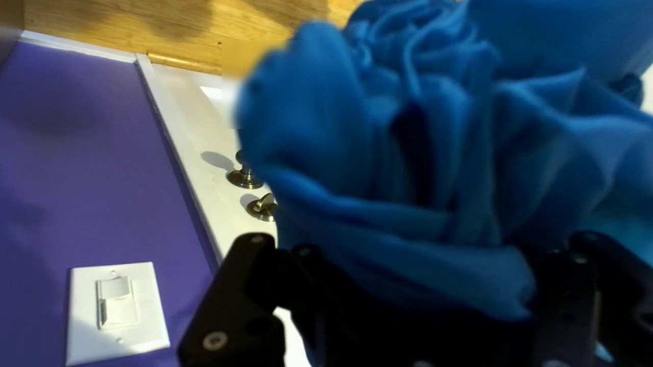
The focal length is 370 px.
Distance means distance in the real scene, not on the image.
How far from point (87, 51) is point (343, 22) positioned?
0.983m

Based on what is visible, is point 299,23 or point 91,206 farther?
point 299,23

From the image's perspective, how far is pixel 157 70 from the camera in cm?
123.5

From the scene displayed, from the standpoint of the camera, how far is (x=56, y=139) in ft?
2.089

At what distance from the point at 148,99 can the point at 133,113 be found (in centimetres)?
13.8

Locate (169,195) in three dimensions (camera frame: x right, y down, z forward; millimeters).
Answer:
(-250, 15, 585)

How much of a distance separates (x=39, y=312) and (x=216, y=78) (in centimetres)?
118.8

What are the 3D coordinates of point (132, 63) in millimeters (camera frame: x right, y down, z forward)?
(-639, -398, 1216)

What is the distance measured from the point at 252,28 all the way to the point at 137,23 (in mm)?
403

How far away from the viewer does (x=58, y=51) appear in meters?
1.092

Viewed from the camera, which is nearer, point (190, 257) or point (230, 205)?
point (190, 257)

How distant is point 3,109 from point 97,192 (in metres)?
0.324

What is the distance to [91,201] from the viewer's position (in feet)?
1.688

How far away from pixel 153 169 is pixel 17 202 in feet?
0.658

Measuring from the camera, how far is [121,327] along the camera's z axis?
354mm

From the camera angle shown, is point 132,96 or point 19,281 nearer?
point 19,281

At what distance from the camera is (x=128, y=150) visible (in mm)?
679

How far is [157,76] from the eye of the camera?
111.7cm

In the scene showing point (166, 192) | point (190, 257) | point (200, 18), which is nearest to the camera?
point (190, 257)

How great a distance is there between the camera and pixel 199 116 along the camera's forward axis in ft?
3.124

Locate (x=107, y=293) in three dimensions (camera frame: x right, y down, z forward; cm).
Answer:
(-22.8, 11.1, 38.5)

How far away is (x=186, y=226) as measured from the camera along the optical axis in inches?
20.84

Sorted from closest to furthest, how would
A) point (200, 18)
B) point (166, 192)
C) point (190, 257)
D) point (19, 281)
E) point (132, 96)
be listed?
point (19, 281)
point (190, 257)
point (166, 192)
point (132, 96)
point (200, 18)
